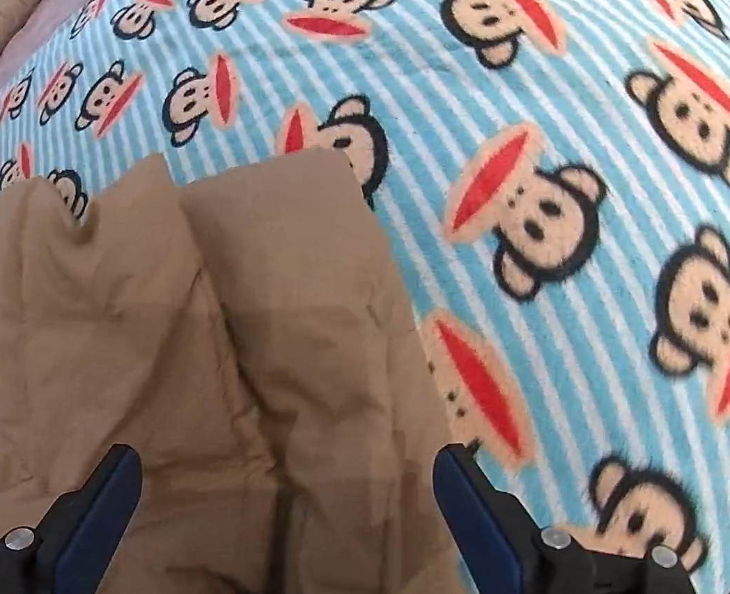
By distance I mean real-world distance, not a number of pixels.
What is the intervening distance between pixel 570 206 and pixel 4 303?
25.2 centimetres

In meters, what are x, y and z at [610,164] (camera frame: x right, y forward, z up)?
(0.127, 0.184, 0.068)

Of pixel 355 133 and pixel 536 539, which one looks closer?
pixel 536 539

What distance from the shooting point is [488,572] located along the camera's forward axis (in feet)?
0.239

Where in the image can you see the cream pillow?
(0, 7)

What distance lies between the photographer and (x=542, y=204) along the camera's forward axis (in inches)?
7.65

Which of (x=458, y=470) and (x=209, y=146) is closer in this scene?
(x=458, y=470)

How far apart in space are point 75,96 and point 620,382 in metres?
0.494

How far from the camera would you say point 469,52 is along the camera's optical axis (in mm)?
215

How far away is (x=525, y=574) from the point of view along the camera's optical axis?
6.2cm

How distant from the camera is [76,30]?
355 millimetres

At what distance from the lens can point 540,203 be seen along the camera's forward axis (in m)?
0.195

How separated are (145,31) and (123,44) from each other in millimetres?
27

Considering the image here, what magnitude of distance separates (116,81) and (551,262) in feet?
1.247

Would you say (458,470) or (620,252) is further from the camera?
(620,252)

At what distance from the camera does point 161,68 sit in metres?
0.299

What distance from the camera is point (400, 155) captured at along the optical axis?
8.81 inches

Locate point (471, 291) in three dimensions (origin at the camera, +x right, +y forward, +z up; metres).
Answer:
(0.051, 0.201, 0.003)
